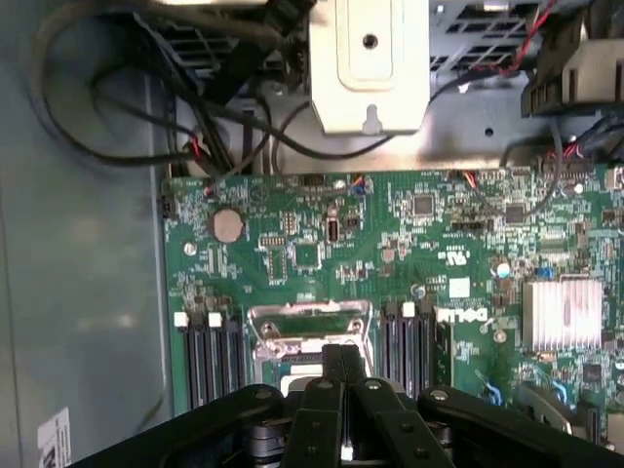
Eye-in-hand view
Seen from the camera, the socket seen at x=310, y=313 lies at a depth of 9.6 inches.
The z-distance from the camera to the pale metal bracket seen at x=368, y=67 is 6.0 inches.
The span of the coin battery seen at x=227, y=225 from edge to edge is 0.8 inches.
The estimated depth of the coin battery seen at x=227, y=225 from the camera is 9.3 inches.
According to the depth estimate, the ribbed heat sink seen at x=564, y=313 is 9.3 inches from the camera.
